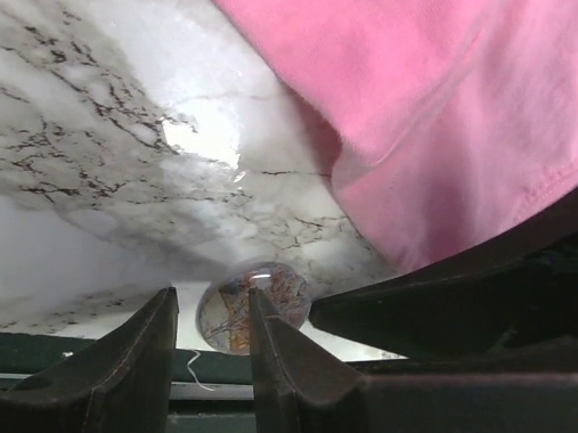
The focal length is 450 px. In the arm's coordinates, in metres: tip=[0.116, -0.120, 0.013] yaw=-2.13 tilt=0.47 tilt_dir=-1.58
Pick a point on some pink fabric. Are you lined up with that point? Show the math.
Pink fabric: pixel (448, 73)
Going straight down, the gripper lands at: (202, 286)
Gap right in the image: about 0.059 m
Gap up in the image: about 0.072 m
Image right, in the arm's axes = (cos(yaw), sin(yaw)) = (cos(-2.13), sin(-2.13)) = (-0.531, -0.848)
Image up, in the arm's axes = (-sin(yaw), cos(yaw)) = (0.848, -0.531)
Move = gap right * image right + gap up * image up = 0.059 * (-0.531, -0.848) + 0.072 * (0.848, -0.531) = (0.030, -0.088) m
New position = tip + move = (0.116, -0.120) + (0.030, -0.088) = (0.146, -0.208) m
Length of the move = sqrt(0.030^2 + (-0.088)^2) = 0.093 m
Lined up (within 0.02 m)? 0.093 >= 0.02, so no
